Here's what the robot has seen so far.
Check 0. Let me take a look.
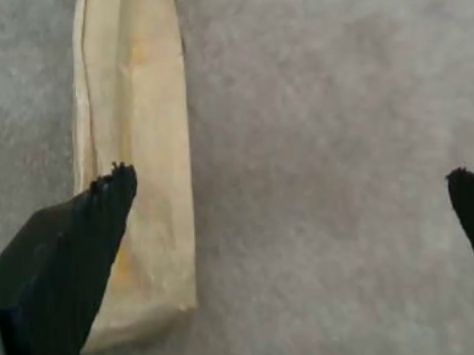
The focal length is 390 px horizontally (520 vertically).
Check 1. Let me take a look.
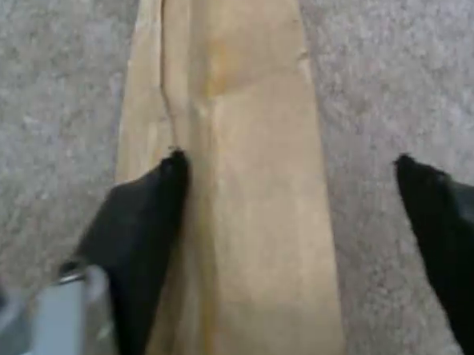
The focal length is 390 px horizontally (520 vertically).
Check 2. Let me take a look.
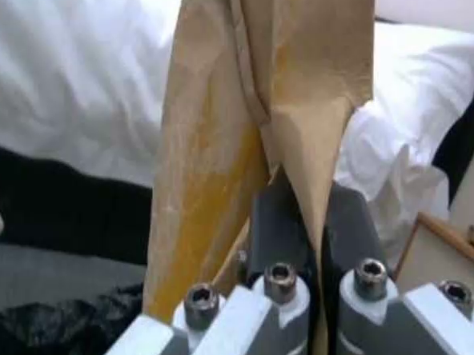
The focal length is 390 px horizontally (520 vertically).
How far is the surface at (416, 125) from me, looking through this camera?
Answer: The surface at (416, 125) sits 102.5 cm from the camera.
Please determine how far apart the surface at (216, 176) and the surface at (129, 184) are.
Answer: The direct distance between the surface at (216, 176) and the surface at (129, 184) works out to 53.1 cm.
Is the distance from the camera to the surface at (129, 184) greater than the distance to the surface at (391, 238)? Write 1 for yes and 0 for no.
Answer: 0
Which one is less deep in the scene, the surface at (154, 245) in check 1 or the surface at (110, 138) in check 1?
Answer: Between the surface at (154, 245) in check 1 and the surface at (110, 138) in check 1, the lens is nearest to the surface at (154, 245) in check 1.
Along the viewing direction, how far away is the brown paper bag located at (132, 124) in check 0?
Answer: The camera is separated from the brown paper bag located at (132, 124) in check 0 by 18.8 cm.
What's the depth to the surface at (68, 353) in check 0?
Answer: From the lens, the surface at (68, 353) in check 0 is about 8.8 cm away.
